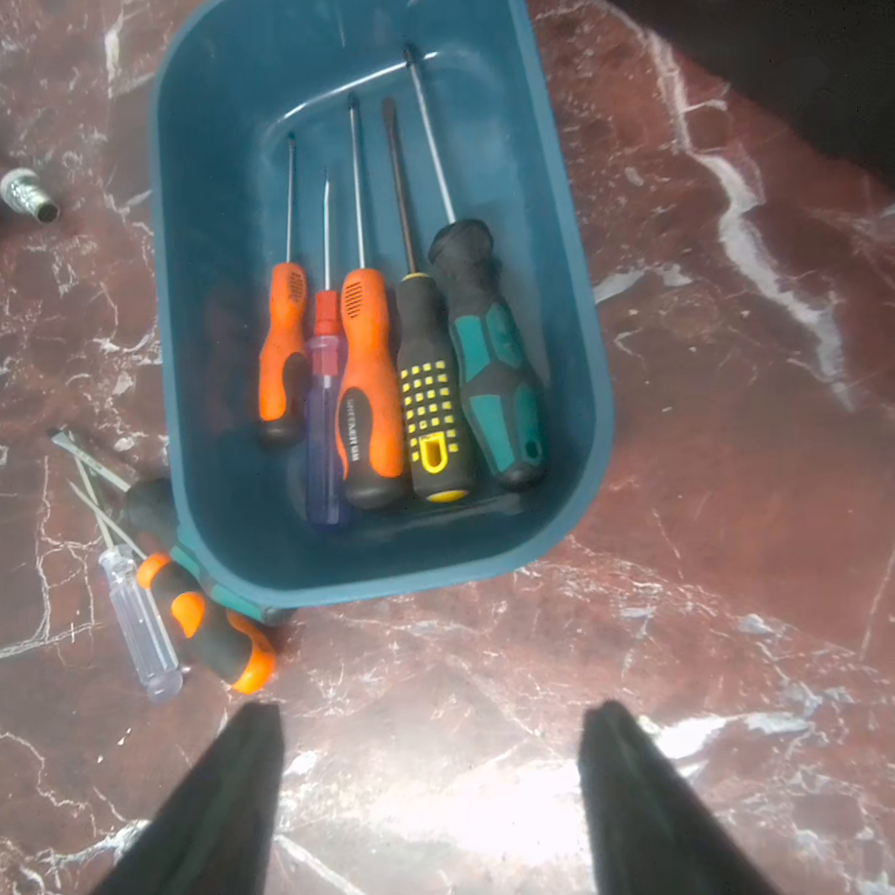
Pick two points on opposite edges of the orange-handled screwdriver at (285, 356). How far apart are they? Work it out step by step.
Physical span ~ 12.8 cm
Edges: (280, 447), (295, 193)
Span in the image = sqrt((295 - 280)**2 + (447 - 193)**2) = 254 px
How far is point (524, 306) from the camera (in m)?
0.252
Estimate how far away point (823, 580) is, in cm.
21.1
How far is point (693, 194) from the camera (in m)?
0.244
